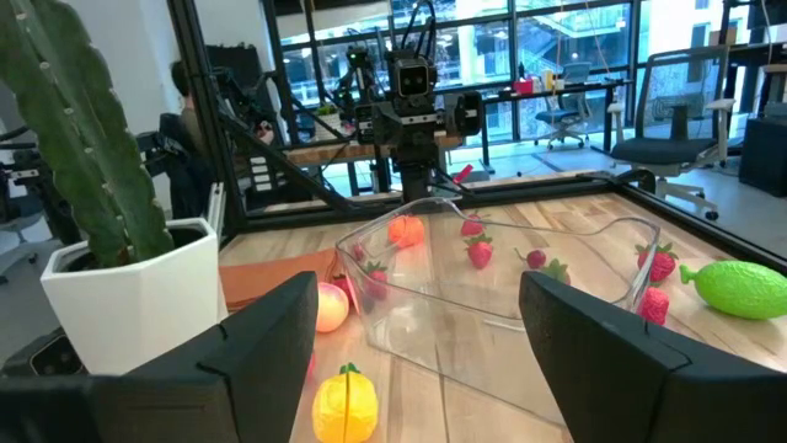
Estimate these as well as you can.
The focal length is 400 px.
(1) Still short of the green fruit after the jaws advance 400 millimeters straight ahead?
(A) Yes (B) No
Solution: B
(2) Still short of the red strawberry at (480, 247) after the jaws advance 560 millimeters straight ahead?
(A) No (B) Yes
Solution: A
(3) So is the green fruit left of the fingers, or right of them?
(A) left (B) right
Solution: B
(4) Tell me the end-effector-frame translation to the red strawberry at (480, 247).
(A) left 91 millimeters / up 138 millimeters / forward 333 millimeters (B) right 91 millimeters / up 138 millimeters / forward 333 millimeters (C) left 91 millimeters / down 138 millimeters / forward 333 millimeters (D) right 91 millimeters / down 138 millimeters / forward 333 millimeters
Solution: D
